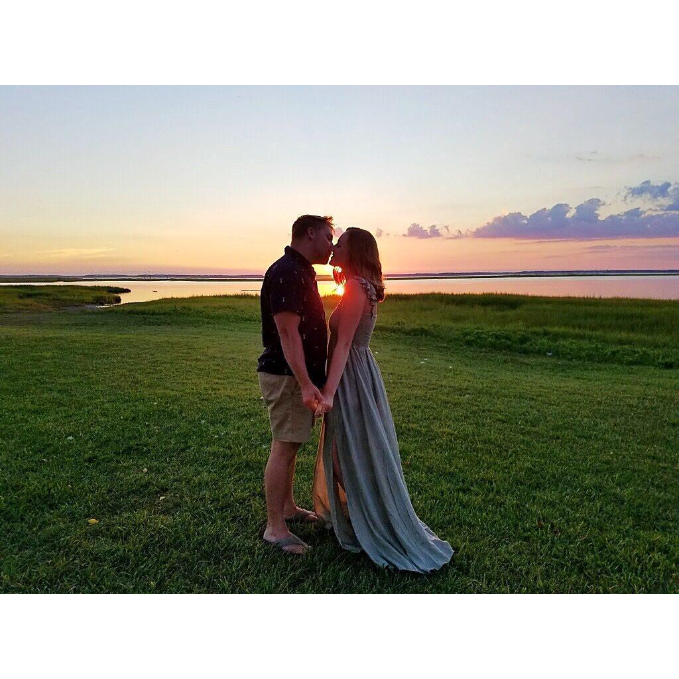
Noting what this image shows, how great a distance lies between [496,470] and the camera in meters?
4.85

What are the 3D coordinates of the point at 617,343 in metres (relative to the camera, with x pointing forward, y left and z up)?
(14.53, -7.93, -0.10)

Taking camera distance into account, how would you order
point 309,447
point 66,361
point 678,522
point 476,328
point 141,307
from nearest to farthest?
1. point 678,522
2. point 309,447
3. point 66,361
4. point 476,328
5. point 141,307

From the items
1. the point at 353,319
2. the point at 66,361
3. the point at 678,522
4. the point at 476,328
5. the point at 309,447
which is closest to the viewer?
the point at 353,319

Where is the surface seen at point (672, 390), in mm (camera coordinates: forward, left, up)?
(8609, -5627, -857)

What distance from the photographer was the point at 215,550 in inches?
133

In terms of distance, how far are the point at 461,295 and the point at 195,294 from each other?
18375 mm

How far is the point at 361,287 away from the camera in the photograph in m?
3.09

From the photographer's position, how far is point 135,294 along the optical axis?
47.2 metres

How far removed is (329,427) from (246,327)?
47.1 ft

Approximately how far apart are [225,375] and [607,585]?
272 inches

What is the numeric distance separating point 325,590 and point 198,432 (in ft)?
10.4

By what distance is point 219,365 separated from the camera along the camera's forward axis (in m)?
9.88

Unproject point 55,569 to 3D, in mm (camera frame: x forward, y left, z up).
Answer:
(3145, 1753, -1421)

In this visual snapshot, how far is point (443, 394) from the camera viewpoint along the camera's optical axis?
7816 millimetres

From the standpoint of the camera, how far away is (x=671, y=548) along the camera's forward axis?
11.5 ft

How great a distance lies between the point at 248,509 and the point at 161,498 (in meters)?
0.77

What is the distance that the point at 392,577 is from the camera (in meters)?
3.12

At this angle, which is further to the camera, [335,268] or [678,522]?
[678,522]

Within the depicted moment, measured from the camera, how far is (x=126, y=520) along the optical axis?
12.3 feet

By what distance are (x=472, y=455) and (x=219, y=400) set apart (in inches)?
142

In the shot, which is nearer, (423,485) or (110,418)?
(423,485)

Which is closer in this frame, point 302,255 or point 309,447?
point 302,255
